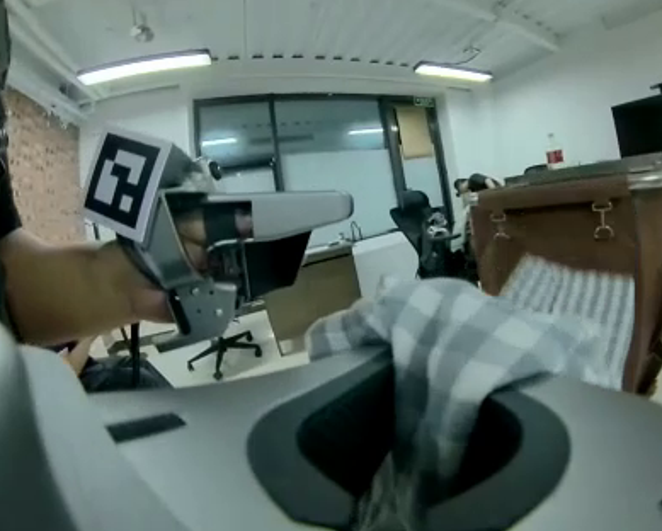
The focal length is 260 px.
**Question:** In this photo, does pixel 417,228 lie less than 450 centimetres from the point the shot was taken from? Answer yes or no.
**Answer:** Yes

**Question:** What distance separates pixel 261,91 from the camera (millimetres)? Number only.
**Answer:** 2974

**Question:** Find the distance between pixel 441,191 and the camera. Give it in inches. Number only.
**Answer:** 148.6

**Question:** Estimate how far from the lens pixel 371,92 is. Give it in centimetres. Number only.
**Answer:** 323.5

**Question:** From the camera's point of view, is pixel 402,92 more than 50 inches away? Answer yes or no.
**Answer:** Yes

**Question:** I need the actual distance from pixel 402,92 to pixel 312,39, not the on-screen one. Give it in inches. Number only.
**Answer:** 67.0

